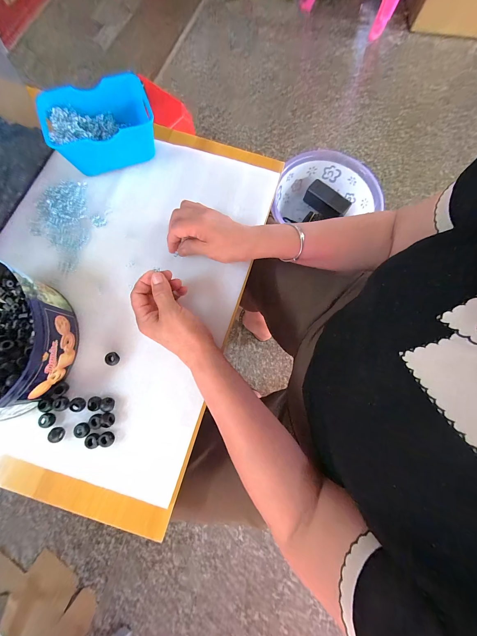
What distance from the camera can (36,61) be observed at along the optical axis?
135.8 centimetres

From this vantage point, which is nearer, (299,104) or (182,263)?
(182,263)

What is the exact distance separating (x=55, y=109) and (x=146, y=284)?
0.307 m

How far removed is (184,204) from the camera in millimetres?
341

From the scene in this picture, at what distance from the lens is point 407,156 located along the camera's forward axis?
3.547 feet

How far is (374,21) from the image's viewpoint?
1.231m

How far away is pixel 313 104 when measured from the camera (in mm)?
1112

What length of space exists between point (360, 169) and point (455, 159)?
81.0 cm

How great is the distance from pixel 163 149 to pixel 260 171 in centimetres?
16.4

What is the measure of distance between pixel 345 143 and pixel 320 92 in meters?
0.286

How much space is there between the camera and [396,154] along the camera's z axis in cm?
108.2

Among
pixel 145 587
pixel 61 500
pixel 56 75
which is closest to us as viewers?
pixel 61 500

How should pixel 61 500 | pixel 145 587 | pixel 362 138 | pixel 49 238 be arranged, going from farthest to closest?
pixel 362 138, pixel 145 587, pixel 49 238, pixel 61 500

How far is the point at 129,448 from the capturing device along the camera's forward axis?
0.303 meters

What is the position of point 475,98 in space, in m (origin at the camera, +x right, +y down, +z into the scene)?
(1.155, -1.069, 1.172)

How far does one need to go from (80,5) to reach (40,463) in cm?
201.5

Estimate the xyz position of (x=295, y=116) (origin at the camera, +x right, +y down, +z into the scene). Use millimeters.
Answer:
(260, -922, 1099)

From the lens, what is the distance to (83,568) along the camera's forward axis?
69.7 centimetres

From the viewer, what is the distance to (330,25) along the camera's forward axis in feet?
4.044

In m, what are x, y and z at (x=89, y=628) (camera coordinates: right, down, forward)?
(-0.427, 0.889, 0.687)

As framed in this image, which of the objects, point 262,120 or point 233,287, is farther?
point 262,120

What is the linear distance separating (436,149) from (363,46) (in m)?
0.652

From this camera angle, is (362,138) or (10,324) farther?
(362,138)
